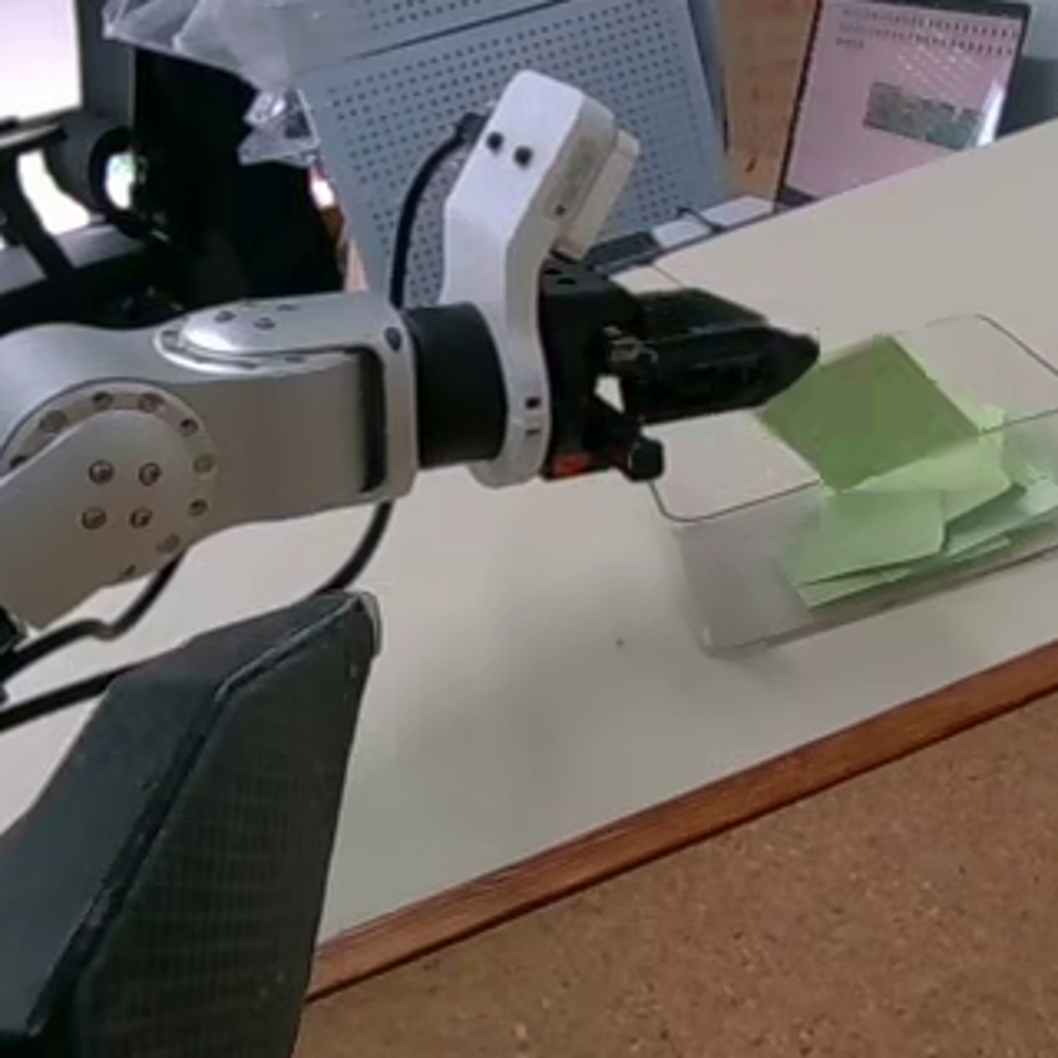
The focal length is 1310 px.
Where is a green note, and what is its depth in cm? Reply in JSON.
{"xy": [864, 414], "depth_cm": 45.7}
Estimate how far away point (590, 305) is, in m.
0.385
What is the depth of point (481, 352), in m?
0.369
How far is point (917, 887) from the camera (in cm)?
31.8
